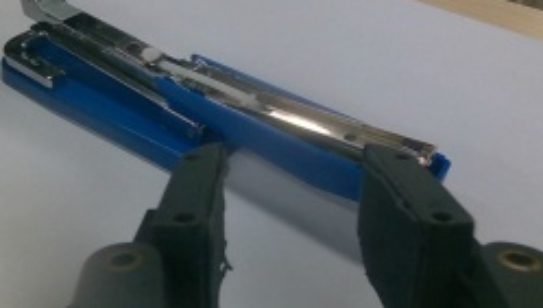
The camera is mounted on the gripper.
pixel [134, 175] depth estimate: 19.1 cm.
the stapler near [206, 97] depth estimate: 18.1 cm.
pixel [149, 16] depth estimate: 29.3 cm.
